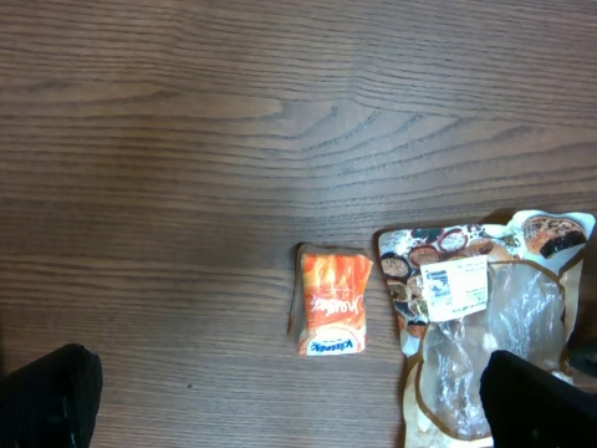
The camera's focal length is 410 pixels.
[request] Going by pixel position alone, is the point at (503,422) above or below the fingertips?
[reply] Below.
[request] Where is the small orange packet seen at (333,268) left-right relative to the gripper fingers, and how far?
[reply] Right: 0.032 m.
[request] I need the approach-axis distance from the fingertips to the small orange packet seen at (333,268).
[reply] 0.165 m.
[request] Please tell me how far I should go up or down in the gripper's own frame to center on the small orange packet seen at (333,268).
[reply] Down: 0.076 m.
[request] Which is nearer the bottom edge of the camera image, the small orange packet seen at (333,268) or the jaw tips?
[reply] The jaw tips.
